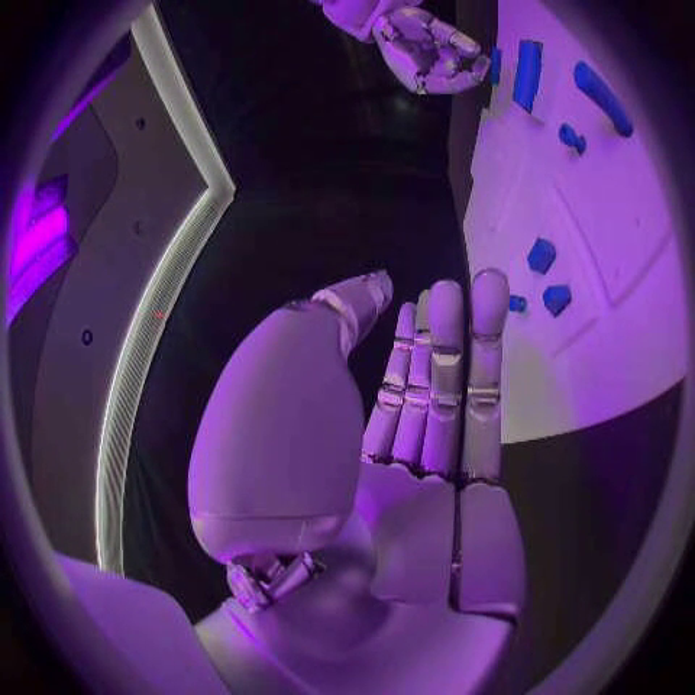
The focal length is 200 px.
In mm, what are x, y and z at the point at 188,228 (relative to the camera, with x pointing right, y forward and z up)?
(-1108, 983, 654)

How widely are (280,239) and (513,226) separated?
0.93 metres

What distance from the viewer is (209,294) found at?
891mm

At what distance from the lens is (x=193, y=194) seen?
3.235 ft

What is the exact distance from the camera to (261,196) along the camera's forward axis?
1.06 metres

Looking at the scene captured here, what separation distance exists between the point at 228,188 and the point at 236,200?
6.18 inches

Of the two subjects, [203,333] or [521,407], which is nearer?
[521,407]

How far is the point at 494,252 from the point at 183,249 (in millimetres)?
1583

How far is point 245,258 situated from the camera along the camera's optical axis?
0.89 metres

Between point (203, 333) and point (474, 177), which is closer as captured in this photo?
point (474, 177)

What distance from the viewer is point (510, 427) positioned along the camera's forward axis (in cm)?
15.9

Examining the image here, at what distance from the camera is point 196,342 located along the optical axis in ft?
2.68

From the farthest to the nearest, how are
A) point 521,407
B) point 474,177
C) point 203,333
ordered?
point 203,333 > point 474,177 > point 521,407

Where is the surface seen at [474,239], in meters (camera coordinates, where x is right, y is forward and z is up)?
(0.238, 0.309, 0.164)

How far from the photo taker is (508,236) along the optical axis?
17.9 centimetres

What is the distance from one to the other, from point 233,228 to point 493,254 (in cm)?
133.1

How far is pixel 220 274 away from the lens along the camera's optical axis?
913 mm

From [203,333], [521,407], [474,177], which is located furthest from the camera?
[203,333]

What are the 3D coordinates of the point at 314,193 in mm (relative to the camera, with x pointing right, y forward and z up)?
(-185, 910, 651)

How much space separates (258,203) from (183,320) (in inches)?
29.09

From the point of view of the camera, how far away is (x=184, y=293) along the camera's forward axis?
981 mm

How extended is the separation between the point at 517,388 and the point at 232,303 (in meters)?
1.00

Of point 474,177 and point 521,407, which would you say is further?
point 474,177
